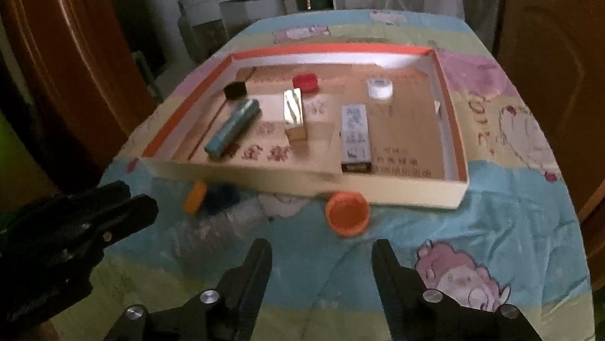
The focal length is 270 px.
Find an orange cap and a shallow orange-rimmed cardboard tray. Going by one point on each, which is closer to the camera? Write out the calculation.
Orange cap: pixel (346, 208), depth ≈ 18.6 cm
Shallow orange-rimmed cardboard tray: pixel (418, 152), depth ≈ 22.3 cm
Depths: 18.6 < 22.3
Closer to the camera: orange cap
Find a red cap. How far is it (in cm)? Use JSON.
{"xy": [308, 82], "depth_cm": 29.3}
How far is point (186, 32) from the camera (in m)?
1.789
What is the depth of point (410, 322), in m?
0.069
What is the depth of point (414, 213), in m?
0.184
